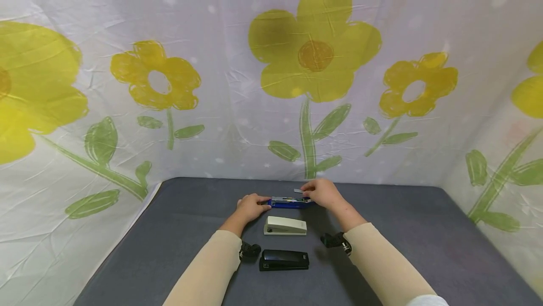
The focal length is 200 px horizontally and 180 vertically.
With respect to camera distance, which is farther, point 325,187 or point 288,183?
point 288,183

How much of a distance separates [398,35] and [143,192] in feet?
2.624

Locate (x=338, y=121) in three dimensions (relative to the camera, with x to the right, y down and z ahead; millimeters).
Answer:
(173, -97, 570)

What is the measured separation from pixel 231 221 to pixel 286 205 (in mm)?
213

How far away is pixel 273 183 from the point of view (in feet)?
2.451

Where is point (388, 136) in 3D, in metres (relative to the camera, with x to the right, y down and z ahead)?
(0.330, -0.055, 0.600)

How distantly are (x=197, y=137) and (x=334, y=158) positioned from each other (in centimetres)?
43.7

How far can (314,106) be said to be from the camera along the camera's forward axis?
52.5cm

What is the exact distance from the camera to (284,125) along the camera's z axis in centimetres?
56.3

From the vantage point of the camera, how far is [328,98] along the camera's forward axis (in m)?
0.513

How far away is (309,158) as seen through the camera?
67.1 cm

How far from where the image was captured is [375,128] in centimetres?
58.6

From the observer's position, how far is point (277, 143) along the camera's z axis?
618 mm

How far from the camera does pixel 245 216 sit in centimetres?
52.8

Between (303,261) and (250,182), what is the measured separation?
348 millimetres

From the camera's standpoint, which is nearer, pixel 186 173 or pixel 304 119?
pixel 304 119

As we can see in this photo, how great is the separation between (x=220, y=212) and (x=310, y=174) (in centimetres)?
33.4

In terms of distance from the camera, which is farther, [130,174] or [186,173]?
[186,173]

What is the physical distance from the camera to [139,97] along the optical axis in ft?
1.627

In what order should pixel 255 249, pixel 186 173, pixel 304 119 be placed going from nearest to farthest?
pixel 255 249, pixel 304 119, pixel 186 173

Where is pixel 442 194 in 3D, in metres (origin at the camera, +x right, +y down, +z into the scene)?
(0.577, 0.160, 0.710)

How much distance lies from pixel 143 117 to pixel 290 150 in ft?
1.362

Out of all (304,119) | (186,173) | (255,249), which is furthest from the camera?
(186,173)
